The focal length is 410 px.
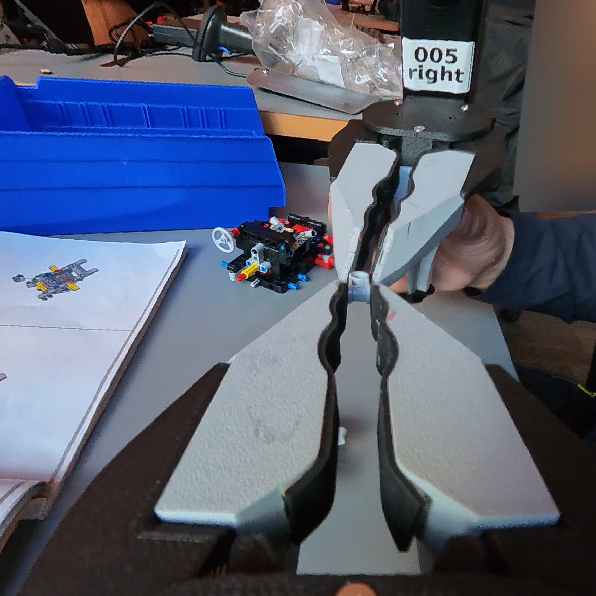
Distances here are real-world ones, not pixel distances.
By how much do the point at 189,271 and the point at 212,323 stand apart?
8.3 centimetres

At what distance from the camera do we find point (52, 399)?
0.283m

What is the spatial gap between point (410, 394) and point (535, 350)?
1463 mm

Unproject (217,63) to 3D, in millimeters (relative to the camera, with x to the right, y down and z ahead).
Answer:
(-146, -456, 870)

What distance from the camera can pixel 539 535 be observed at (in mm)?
55

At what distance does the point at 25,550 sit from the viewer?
21.4cm

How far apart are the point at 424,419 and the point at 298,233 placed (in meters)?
0.351

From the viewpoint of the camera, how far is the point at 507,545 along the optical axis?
54 millimetres

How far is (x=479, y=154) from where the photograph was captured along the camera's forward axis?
0.199m

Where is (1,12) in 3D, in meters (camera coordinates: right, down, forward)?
(-1.949, -1.910, 3.265)

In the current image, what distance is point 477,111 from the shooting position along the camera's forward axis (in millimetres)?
227

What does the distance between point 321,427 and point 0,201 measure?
0.460m

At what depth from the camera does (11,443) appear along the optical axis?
25.9cm

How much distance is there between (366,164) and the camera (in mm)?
206

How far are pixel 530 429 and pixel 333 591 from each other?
0.047 m

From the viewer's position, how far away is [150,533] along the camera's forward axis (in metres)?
0.064

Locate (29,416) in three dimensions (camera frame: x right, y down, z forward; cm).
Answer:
(-15.9, 7.3, 27.3)

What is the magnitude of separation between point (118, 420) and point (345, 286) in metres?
0.212
